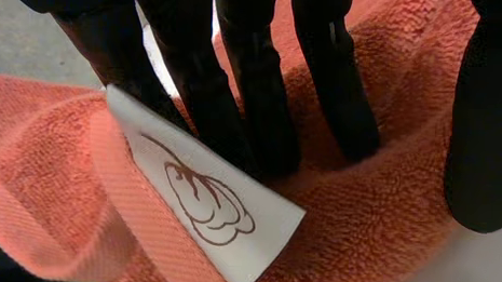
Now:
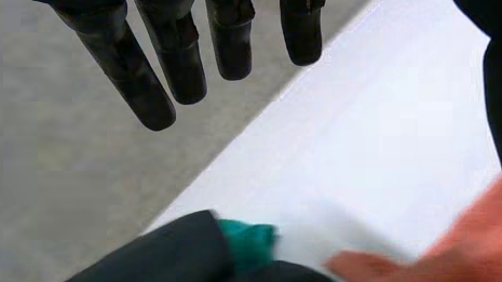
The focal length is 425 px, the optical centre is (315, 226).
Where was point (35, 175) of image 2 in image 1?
out of view
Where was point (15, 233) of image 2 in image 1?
out of view
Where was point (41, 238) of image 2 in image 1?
out of view
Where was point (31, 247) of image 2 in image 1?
out of view
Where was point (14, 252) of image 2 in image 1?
out of view
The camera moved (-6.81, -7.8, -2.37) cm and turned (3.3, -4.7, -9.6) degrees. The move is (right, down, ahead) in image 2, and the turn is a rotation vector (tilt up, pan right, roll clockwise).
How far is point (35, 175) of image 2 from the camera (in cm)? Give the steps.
In image 1: out of view, so can't triangulate
Depth by eye: about 51.9 cm
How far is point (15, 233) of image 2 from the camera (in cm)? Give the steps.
In image 1: out of view, so can't triangulate
Depth by eye: about 53.5 cm
